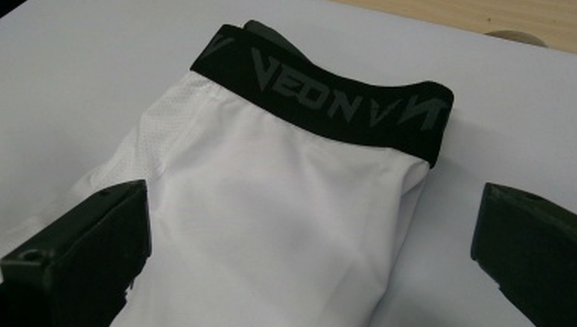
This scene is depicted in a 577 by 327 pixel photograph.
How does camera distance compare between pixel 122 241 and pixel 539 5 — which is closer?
pixel 122 241

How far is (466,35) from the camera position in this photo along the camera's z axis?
8.71 inches

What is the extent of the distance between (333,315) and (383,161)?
7.1 cm

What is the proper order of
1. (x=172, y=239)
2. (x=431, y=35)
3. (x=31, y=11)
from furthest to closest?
(x=31, y=11), (x=431, y=35), (x=172, y=239)

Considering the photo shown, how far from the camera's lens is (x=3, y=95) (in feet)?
1.040

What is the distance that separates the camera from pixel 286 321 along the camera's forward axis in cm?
14.5

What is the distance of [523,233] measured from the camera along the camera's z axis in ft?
0.234

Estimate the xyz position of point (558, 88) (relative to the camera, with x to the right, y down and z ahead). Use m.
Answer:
(0.145, -0.040, 0.182)

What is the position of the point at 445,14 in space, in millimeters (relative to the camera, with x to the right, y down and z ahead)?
(127, -120, 270)

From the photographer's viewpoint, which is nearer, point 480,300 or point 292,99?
point 480,300

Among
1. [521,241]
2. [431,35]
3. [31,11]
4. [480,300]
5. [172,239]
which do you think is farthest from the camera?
[31,11]

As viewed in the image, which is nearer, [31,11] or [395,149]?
[395,149]

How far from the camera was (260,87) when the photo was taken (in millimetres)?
192

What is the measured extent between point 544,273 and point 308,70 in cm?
14.9

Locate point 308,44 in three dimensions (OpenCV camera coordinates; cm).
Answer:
(1.5, -9.0, 25.1)

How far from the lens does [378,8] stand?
0.294 metres

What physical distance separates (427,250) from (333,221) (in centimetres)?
4.4

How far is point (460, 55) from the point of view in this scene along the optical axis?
0.695 ft

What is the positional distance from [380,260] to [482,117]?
99 millimetres

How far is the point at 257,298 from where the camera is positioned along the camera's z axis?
0.153 m

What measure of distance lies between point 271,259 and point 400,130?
0.285 ft

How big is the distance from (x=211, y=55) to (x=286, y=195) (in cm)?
9.9

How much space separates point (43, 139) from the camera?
261 mm
